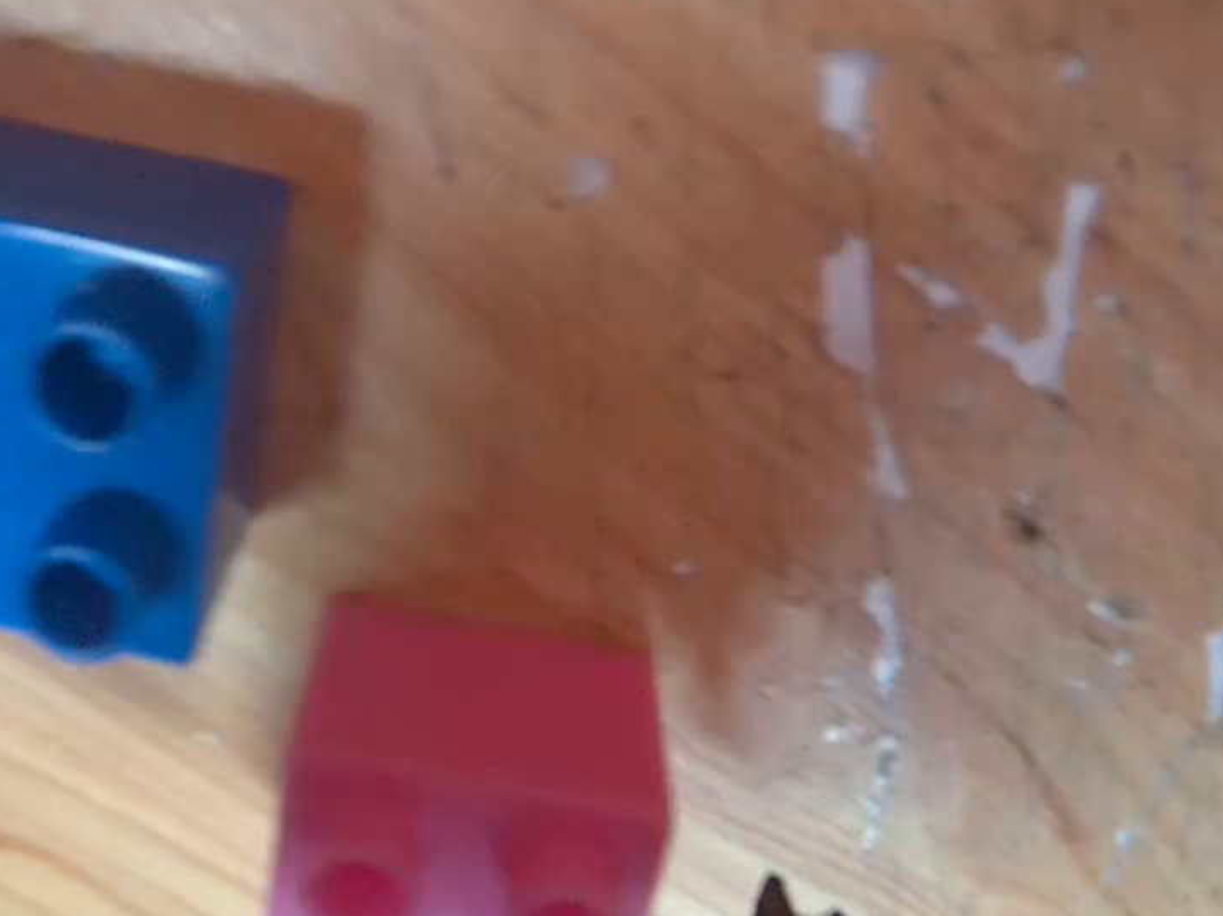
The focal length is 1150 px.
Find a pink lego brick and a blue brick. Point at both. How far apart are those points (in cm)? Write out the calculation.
Pink lego brick: at (479, 749), depth ≈ 9.3 cm
Blue brick: at (26, 281), depth ≈ 7.9 cm
Offset across the image ≈ 4.7 cm
Depth offset = 9.3 - 7.9 = 1.4 cm
Straight-line distance = √(offset across the image² + depth offset²) = √(4.7² + 1.4²) = 4.9 cm
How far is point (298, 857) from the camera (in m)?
0.092
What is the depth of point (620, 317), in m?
0.095
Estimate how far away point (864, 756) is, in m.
0.109
